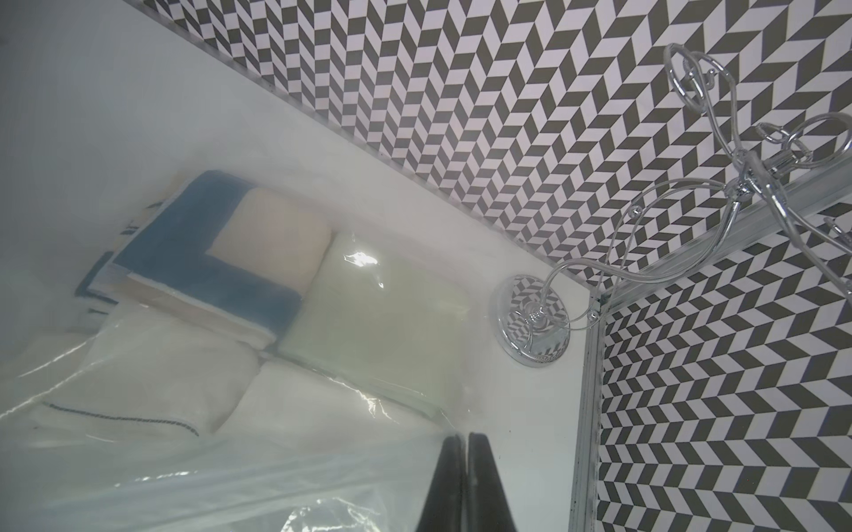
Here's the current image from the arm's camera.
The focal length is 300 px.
Input: Tell me how wide the pale green towel is. Measure in cm. Round it. Just the number.
Output: 23
Input: depth from camera for the pale green towel
Measure in cm. Round it. Just the number.
Output: 39
